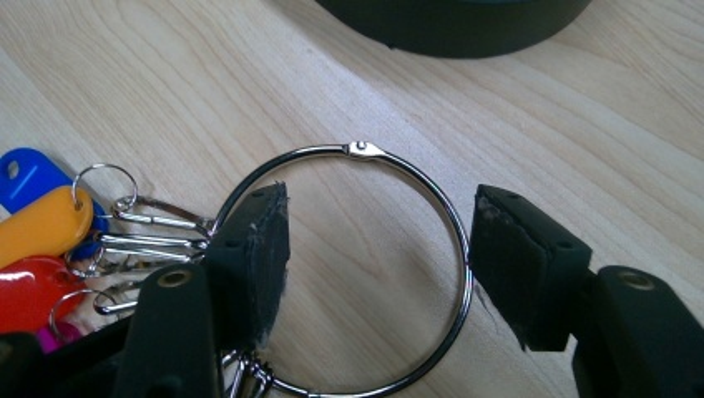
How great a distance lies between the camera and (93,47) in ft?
0.462

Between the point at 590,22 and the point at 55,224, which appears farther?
the point at 590,22

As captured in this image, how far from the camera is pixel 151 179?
129mm

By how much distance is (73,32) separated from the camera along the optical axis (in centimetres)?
14.2

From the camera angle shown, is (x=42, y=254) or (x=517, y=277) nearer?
(x=517, y=277)

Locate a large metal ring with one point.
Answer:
(376, 153)

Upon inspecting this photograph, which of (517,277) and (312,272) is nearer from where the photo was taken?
(517,277)

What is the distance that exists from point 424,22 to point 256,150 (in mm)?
76

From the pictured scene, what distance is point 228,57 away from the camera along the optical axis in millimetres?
142

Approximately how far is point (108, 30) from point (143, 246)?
3.63 inches

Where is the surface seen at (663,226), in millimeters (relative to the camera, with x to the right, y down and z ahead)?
(117, 10, 134)

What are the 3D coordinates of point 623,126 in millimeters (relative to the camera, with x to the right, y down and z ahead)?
(109, -29, 143)

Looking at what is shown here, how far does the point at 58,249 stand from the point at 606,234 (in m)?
0.186

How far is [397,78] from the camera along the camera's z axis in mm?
143

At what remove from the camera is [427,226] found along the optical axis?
0.130m

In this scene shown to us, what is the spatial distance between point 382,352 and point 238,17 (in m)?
0.140

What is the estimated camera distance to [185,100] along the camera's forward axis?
137mm

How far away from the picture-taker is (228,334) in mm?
71
